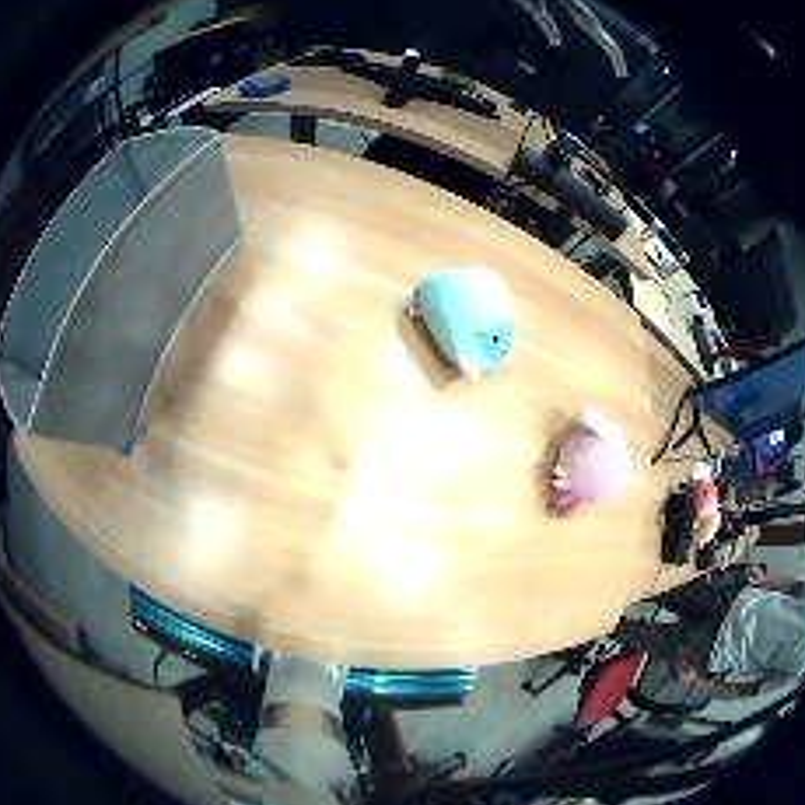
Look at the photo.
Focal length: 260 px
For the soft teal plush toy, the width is 12.2 centimeters.
